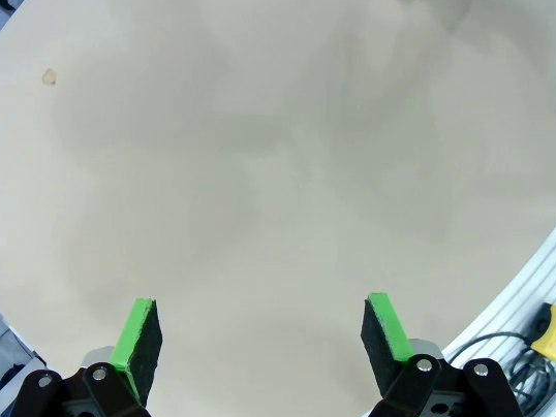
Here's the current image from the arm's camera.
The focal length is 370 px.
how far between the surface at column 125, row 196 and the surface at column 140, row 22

It's about 0.167 m.

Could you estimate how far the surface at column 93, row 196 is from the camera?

That's 0.330 m.

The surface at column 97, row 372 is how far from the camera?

Estimated at 0.088 m.

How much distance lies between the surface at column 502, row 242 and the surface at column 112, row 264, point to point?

Somewhere around 0.401 m.

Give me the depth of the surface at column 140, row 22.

0.306 m or so.

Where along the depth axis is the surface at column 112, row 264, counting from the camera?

Depth: 0.341 m.

